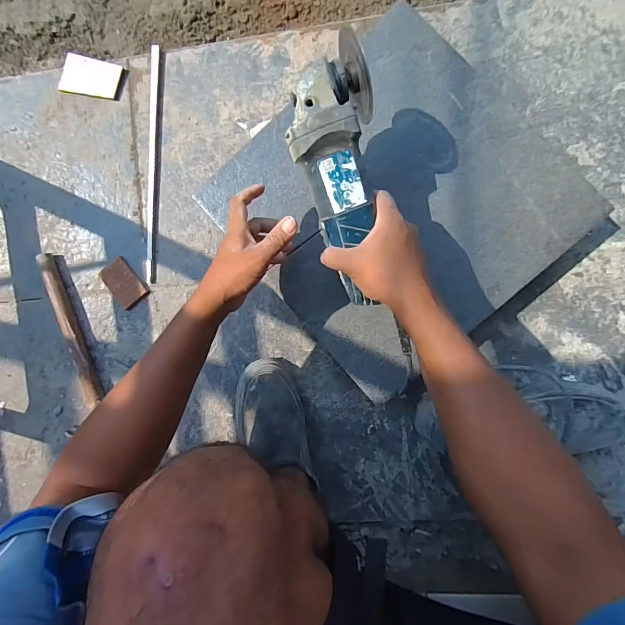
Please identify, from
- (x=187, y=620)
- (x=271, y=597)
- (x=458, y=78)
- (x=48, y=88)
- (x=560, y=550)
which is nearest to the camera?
(x=187, y=620)

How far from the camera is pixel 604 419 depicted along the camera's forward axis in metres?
0.556

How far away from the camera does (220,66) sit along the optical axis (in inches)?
22.75

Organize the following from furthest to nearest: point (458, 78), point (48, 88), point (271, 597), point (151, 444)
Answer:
1. point (48, 88)
2. point (458, 78)
3. point (151, 444)
4. point (271, 597)

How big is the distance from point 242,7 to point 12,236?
583mm

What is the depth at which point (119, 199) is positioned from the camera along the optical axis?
0.586m

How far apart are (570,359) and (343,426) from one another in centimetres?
35.1

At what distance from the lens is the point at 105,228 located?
1.929ft

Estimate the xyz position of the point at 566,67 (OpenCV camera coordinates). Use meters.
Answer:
(0.382, -0.377, 0.591)

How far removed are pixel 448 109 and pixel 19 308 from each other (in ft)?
2.476

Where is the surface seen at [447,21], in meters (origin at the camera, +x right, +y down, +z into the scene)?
(0.208, -0.462, 0.582)

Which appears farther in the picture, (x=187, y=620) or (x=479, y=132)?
(x=479, y=132)

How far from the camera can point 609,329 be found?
60.6cm

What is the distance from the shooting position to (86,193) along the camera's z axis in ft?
1.922

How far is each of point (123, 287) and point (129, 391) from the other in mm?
305

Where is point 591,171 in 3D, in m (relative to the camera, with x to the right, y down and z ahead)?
(0.415, -0.218, 0.601)

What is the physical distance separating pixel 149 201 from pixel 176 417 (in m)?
0.387

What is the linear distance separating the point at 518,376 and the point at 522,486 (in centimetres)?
33.0

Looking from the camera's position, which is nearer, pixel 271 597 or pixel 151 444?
pixel 271 597

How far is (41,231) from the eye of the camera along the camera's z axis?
585 mm

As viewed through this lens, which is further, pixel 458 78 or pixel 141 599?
pixel 458 78

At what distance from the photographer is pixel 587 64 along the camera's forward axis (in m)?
0.591

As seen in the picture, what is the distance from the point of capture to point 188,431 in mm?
608
